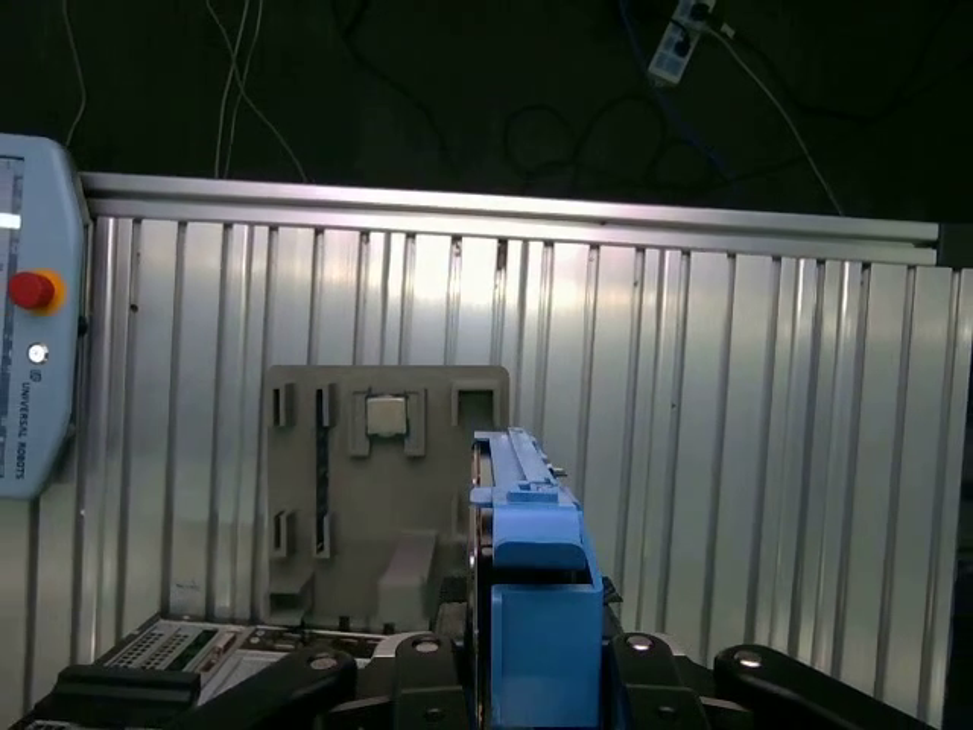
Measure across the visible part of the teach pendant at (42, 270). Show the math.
True size ≈ 28.5 cm
Opposite edges: (42, 139), (42, 488)
Apparent size = 488 - 139 = 349 px
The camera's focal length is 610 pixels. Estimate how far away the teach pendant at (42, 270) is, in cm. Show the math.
Depth = focal length × true size / apparent size = 610 × 28.5 / 349 = 49.8 cm
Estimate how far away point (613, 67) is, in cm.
133.6
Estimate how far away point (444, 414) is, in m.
0.52
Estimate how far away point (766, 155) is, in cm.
135.0
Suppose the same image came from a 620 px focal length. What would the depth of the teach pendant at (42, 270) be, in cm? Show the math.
Depth = focal length × true size / apparent size = 620 × 28.5 / 349 = 50.6 cm
